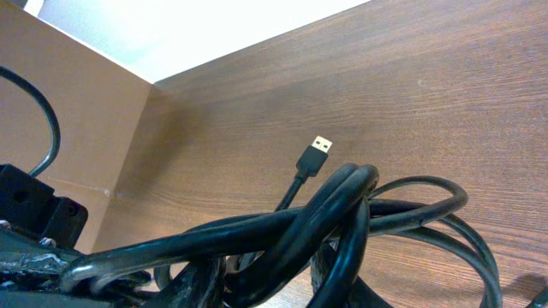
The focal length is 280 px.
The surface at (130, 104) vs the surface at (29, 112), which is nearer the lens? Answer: Between the surface at (29, 112) and the surface at (130, 104), the nearer to the camera turns out to be the surface at (29, 112).
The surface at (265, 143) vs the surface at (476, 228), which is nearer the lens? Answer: Between the surface at (476, 228) and the surface at (265, 143), the nearer to the camera turns out to be the surface at (476, 228).
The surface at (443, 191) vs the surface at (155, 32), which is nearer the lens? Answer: Between the surface at (155, 32) and the surface at (443, 191), the nearer to the camera turns out to be the surface at (443, 191).
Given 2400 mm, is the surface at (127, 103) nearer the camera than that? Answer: Yes
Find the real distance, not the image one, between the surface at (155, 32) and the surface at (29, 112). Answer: Straight-line distance, the surface at (155, 32) to the surface at (29, 112): 405 mm.
